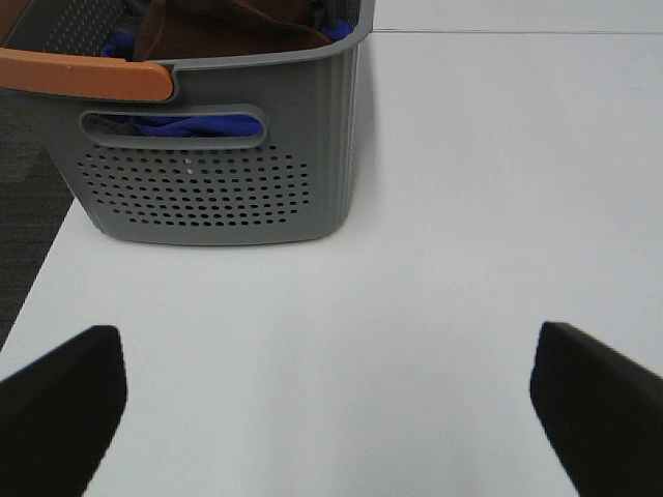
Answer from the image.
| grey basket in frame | yep |
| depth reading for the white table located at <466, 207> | 47.9 centimeters |
